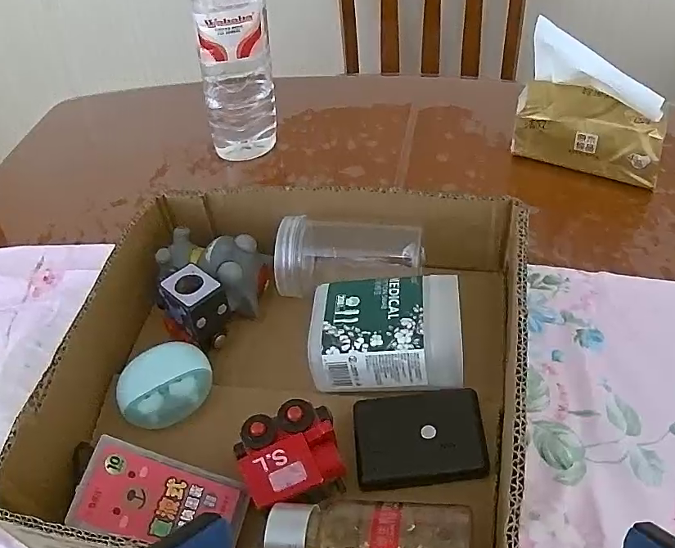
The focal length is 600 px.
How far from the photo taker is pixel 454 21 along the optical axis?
1163 mm

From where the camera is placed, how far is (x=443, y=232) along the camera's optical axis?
1.292 feet

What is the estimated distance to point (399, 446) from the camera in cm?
30.1

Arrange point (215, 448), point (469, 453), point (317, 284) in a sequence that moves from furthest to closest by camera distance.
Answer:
point (317, 284)
point (215, 448)
point (469, 453)

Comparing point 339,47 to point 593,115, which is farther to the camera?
point 339,47

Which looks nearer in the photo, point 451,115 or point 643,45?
point 451,115

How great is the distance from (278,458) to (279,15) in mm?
1202

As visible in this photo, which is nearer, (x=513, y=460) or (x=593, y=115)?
(x=513, y=460)

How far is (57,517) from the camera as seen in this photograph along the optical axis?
302 mm

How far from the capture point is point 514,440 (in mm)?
245

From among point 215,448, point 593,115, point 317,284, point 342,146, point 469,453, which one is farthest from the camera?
point 342,146

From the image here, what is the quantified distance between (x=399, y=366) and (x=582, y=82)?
0.314 m

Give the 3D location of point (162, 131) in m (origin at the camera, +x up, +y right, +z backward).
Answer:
(0.157, -0.189, -0.627)

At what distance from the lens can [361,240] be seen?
0.372m

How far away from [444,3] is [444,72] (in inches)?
6.06

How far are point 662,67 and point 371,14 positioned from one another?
0.639m

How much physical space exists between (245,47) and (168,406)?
305 millimetres

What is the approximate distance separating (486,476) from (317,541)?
0.101 m

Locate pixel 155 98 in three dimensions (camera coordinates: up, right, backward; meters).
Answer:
(0.214, -0.221, -0.691)

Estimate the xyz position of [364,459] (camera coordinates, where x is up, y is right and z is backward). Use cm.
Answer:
(-9.3, 1.3, -29.8)

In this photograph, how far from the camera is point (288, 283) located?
38.2 centimetres

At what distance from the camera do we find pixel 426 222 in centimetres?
38.9

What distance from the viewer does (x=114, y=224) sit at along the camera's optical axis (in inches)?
20.45
